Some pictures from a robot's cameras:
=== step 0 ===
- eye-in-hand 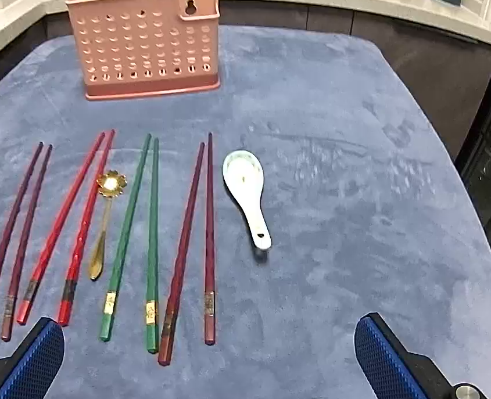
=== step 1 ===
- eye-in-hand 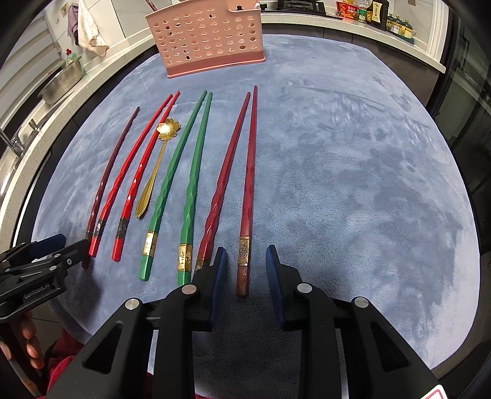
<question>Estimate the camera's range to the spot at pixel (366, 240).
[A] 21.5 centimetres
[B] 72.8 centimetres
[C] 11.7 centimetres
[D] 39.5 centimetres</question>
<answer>[C] 11.7 centimetres</answer>
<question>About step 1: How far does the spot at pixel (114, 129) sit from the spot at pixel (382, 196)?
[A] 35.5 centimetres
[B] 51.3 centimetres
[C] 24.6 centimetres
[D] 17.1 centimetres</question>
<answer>[A] 35.5 centimetres</answer>
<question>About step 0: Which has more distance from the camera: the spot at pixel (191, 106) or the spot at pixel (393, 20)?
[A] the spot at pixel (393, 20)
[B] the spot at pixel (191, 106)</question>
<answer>[A] the spot at pixel (393, 20)</answer>
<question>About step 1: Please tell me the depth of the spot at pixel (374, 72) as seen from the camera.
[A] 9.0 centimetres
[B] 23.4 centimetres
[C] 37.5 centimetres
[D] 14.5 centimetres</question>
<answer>[B] 23.4 centimetres</answer>
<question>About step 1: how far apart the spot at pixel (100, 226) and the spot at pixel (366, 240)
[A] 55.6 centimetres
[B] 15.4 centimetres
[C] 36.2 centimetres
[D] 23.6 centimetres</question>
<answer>[D] 23.6 centimetres</answer>
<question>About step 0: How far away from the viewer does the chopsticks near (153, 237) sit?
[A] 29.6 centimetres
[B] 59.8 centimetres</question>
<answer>[A] 29.6 centimetres</answer>
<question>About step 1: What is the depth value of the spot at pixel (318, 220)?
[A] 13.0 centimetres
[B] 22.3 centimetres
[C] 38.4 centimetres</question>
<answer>[A] 13.0 centimetres</answer>
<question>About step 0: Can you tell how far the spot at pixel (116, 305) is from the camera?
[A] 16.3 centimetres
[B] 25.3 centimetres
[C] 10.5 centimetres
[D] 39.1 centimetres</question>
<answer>[B] 25.3 centimetres</answer>
